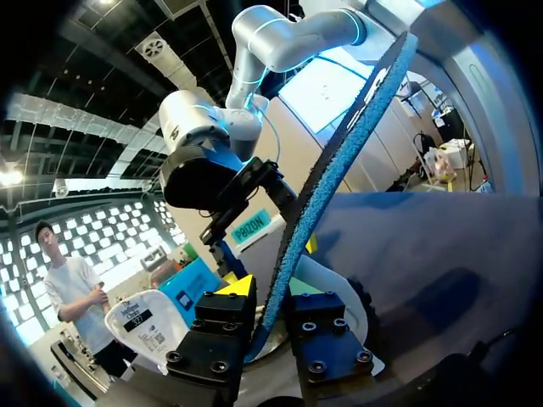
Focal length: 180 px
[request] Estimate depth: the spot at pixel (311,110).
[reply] roughly 1.68 metres
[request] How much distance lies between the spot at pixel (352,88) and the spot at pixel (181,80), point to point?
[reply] roughly 4.67 metres
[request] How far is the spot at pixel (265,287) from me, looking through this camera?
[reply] roughly 0.40 metres
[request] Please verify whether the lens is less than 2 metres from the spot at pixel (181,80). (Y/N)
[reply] N
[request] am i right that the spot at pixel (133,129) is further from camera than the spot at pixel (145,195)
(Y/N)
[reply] N
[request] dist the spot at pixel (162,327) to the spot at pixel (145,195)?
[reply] roughly 8.47 metres
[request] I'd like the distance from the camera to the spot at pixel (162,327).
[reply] roughly 0.12 metres
